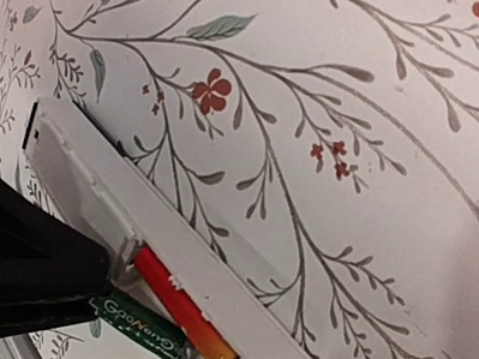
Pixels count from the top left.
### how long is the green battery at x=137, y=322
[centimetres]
3.1cm end to end.

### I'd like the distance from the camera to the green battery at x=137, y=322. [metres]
0.115m, roughly.

